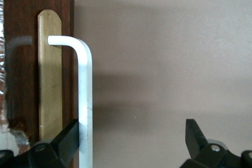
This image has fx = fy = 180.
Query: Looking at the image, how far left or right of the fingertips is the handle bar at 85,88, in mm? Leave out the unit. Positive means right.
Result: -37
